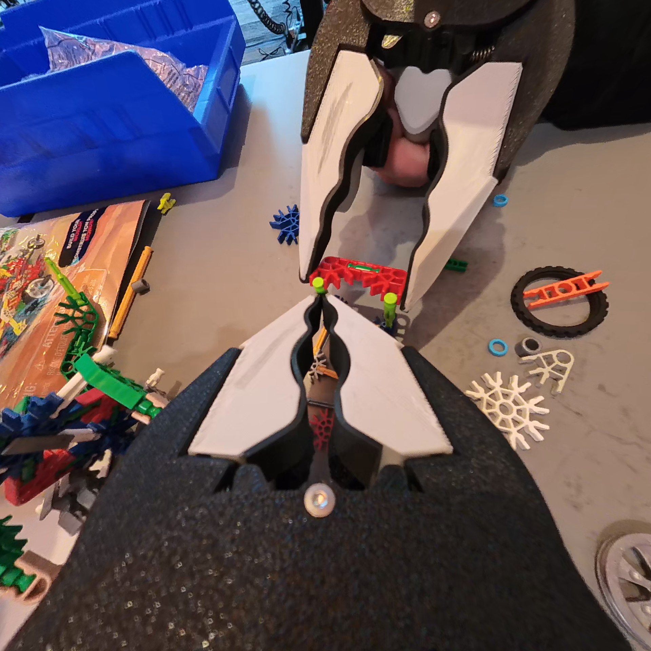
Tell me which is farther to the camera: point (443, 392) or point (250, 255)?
point (250, 255)

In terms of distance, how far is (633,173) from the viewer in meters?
0.186

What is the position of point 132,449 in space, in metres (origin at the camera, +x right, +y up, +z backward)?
(-0.045, -0.029, -0.064)

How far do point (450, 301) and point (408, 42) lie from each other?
128 mm

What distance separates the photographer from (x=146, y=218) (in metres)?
0.268

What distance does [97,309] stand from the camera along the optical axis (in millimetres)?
210

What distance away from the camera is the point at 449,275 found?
182 millimetres

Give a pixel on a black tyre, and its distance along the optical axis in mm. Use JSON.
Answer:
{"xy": [560, 303], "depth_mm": 160}

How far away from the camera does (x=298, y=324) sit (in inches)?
4.24

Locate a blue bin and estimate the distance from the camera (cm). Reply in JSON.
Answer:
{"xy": [105, 123], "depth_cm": 21.7}

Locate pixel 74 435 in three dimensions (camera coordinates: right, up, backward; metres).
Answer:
(-0.115, -0.050, -0.125)

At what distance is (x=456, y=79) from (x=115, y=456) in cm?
26.4

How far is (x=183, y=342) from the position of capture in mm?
200

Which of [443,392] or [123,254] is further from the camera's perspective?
[123,254]

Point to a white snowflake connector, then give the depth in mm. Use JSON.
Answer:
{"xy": [507, 410], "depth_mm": 143}

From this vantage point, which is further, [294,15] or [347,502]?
[294,15]

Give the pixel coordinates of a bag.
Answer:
[53, 281]

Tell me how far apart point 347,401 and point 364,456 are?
0.047 feet

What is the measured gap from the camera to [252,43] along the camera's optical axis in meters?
2.080

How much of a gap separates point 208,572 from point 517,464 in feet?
0.211

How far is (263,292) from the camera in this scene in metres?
0.205
